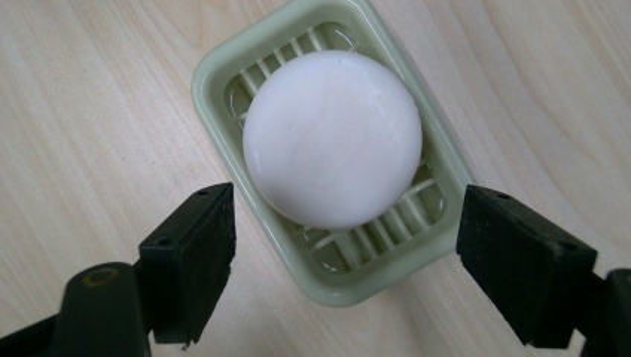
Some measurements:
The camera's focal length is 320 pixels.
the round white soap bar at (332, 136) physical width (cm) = 6.2
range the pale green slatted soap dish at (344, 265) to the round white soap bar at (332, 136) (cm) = 7.2
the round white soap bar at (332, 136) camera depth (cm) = 11.1
